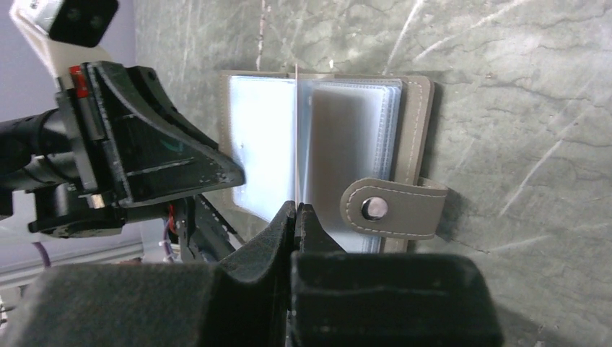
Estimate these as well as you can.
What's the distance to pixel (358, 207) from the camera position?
12.1 centimeters
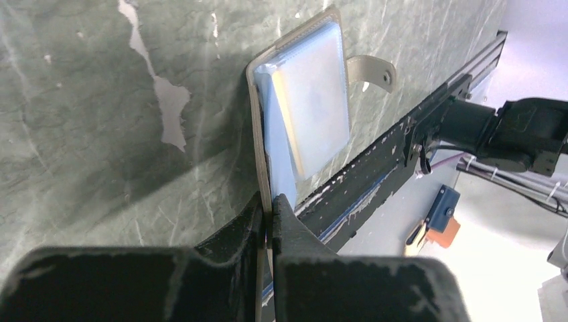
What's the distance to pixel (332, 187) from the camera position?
28.3 centimeters
